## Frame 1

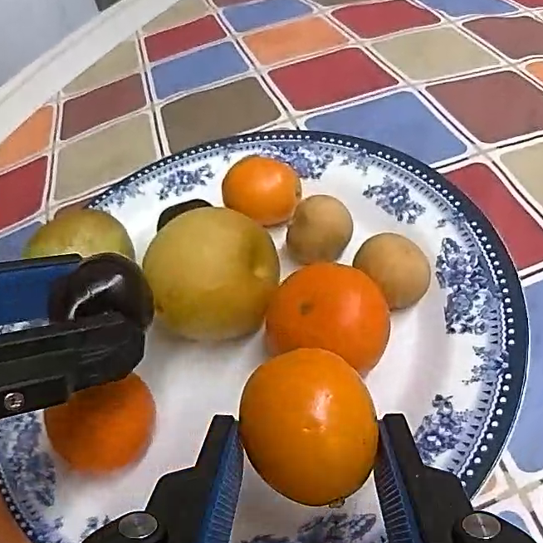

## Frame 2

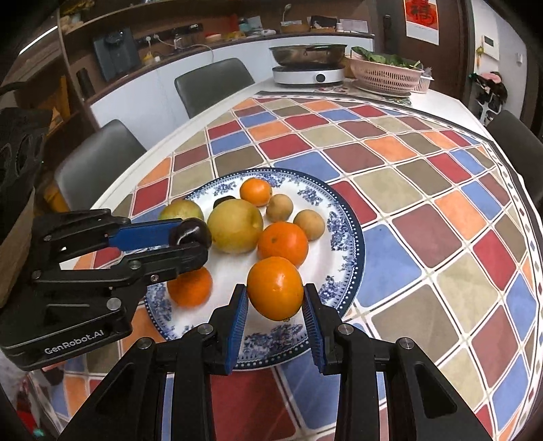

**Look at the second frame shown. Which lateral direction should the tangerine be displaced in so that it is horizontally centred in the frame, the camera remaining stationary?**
right

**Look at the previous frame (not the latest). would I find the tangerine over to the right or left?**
left

